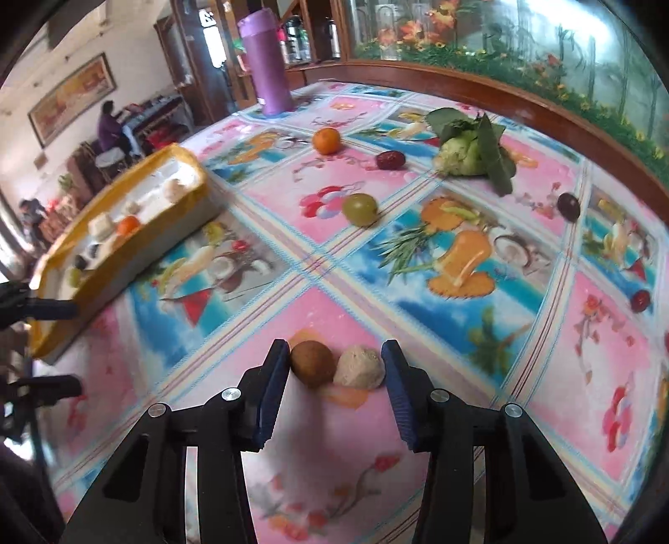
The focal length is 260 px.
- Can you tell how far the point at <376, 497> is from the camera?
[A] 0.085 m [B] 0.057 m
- A
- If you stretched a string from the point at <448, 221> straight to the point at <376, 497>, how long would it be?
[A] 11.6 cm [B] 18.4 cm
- B
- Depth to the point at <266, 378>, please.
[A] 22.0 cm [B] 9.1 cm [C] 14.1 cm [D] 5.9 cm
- B
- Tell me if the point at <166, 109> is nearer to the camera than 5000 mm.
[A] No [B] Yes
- B
